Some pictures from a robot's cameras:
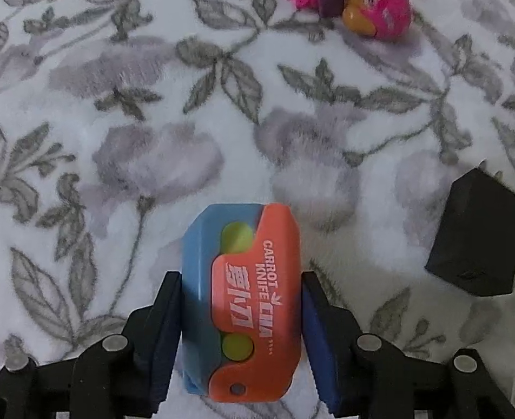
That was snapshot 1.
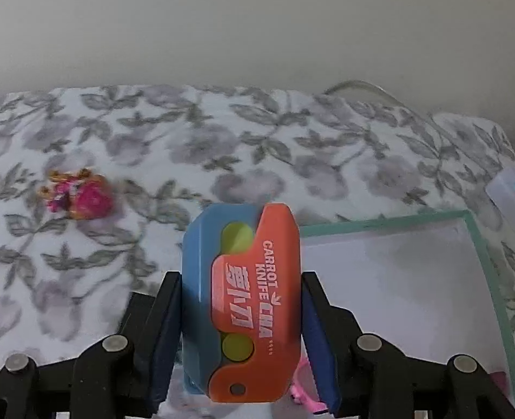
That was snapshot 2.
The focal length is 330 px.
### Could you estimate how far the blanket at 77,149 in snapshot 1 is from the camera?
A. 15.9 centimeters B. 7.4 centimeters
A

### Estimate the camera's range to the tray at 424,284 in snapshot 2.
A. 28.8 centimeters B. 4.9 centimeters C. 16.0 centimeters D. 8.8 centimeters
A

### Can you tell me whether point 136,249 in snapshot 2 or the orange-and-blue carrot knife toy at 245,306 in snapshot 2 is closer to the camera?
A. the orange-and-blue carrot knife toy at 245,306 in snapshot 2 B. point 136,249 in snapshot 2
A

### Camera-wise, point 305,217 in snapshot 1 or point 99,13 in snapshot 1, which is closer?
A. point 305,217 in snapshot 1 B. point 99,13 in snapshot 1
A

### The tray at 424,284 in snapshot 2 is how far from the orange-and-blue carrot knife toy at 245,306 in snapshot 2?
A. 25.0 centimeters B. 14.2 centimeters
A

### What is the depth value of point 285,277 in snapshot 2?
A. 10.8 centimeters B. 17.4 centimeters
A

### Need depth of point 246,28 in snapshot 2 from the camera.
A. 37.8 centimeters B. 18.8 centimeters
A

